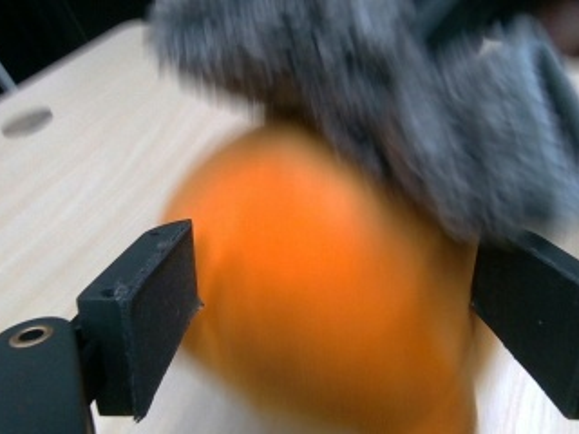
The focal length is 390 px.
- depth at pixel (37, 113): 41.4 cm
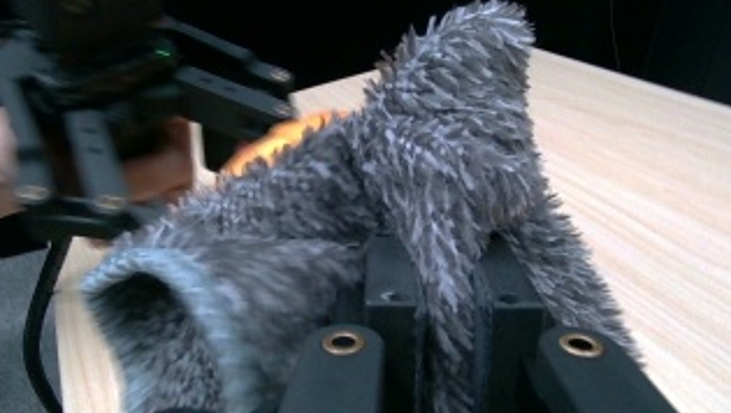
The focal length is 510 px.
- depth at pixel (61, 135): 18.9 cm
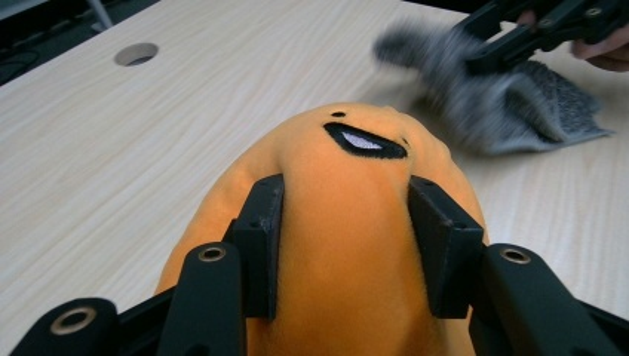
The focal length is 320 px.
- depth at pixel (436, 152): 13.1 cm
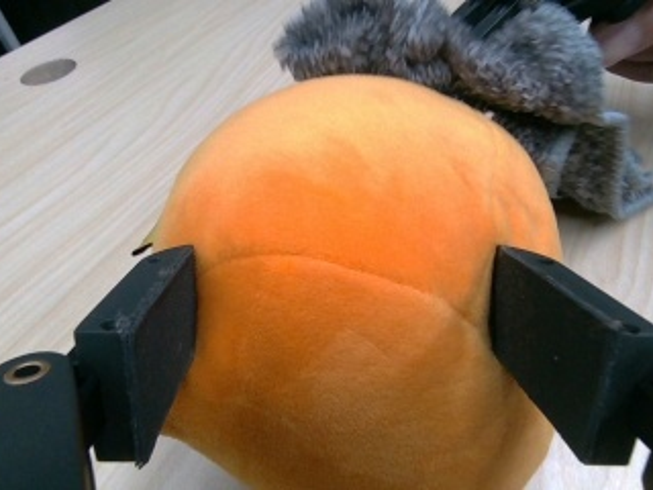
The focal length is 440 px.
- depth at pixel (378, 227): 8.6 cm
